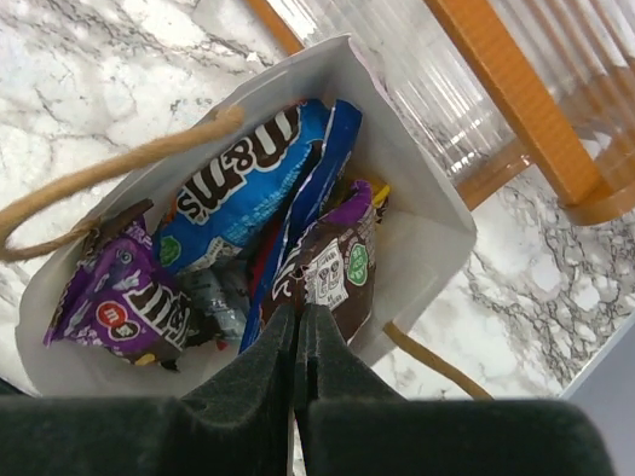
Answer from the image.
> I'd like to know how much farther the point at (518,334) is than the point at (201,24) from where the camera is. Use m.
approx. 0.054 m
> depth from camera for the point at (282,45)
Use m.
approx. 0.327 m
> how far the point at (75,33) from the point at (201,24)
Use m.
approx. 0.086 m
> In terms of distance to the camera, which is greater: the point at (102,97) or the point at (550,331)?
the point at (550,331)
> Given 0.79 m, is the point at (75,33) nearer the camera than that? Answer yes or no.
yes
